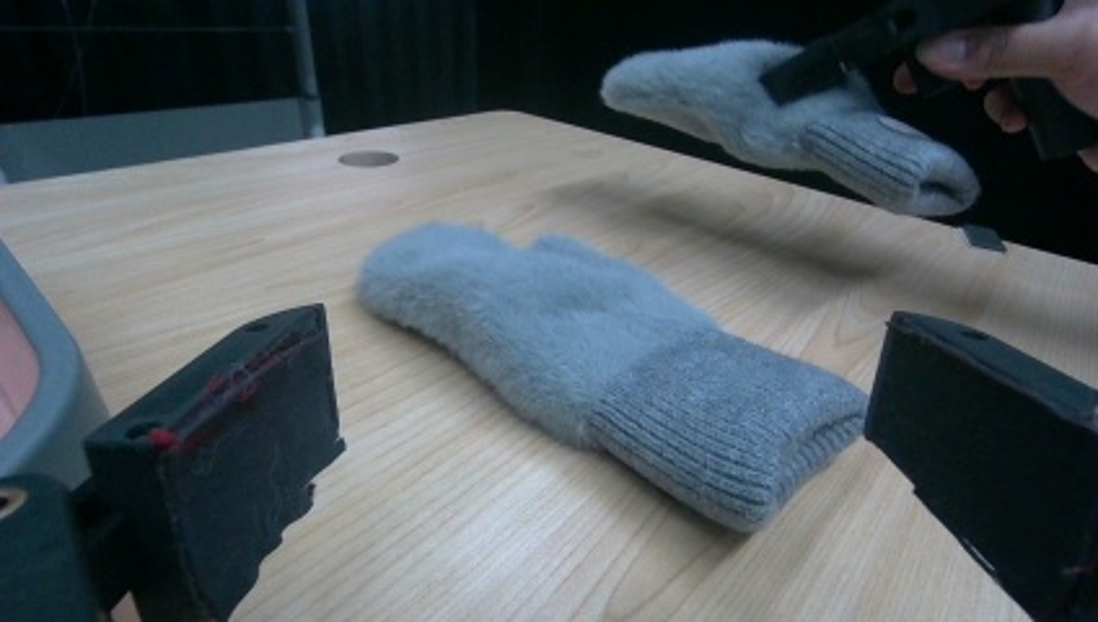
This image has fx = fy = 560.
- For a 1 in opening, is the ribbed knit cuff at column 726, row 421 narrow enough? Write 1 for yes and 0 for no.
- 0
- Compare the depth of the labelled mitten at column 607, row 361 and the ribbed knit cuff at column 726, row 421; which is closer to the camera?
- It's the ribbed knit cuff.
